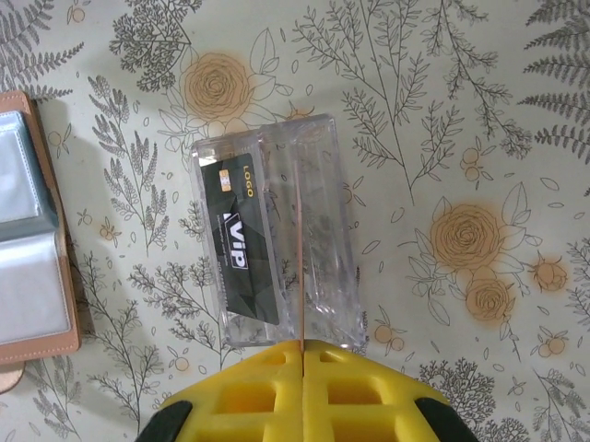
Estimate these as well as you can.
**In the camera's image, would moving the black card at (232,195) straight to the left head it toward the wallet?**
yes

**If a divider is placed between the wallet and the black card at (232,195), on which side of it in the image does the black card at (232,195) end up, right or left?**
right

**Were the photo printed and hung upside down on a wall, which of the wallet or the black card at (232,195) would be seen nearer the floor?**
the black card

